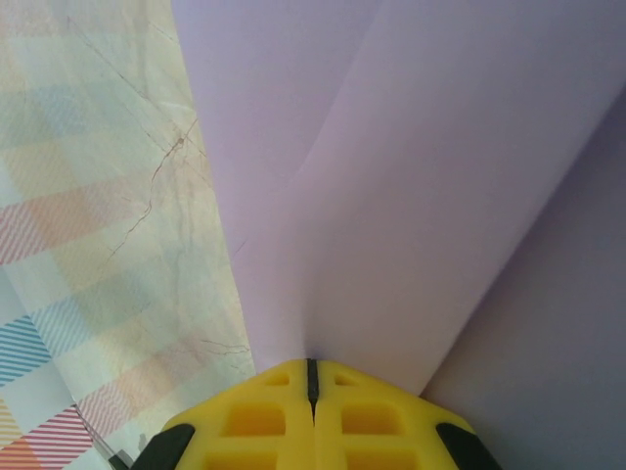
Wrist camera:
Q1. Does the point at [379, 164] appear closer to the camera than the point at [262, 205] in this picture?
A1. yes

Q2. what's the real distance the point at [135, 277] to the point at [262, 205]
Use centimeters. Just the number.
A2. 10.4

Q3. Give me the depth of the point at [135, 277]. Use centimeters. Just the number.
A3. 16.2

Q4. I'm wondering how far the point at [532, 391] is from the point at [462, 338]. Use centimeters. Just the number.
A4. 1.2

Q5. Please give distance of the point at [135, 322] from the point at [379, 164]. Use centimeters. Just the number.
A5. 16.9

